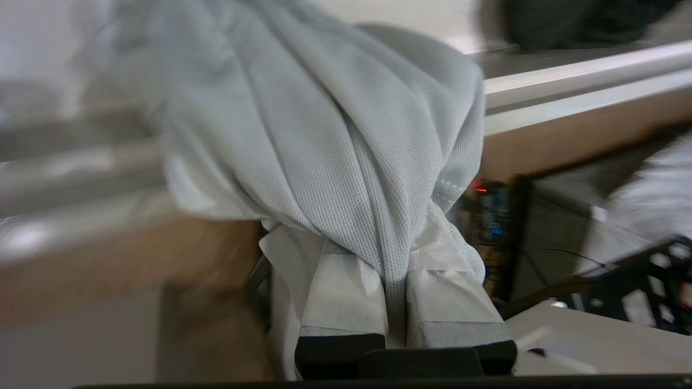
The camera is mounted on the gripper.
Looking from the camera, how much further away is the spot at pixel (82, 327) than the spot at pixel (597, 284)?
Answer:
It's 22.7 centimeters farther away.
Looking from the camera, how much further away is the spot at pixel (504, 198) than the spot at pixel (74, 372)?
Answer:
It's 55.0 centimeters farther away.
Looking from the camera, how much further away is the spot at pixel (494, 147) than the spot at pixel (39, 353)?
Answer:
It's 45.9 centimeters farther away.
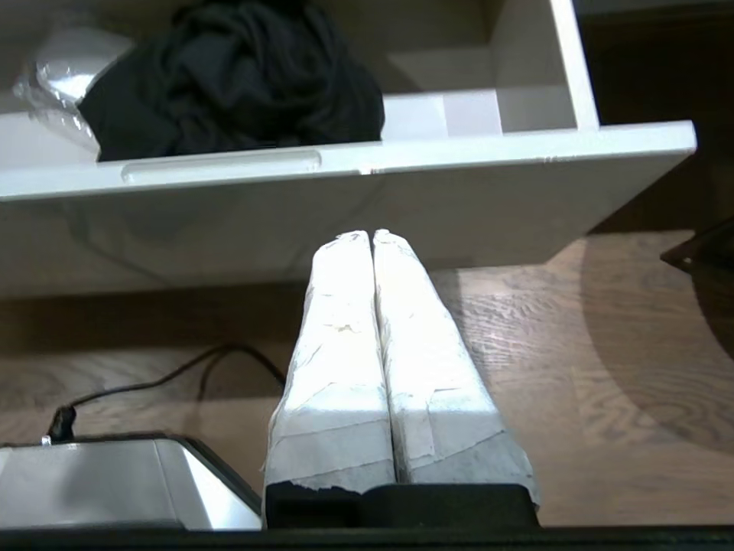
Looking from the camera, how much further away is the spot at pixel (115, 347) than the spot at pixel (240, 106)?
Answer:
It's 45.6 centimeters farther away.
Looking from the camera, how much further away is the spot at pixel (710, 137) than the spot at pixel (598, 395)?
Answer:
It's 13.2 centimeters farther away.
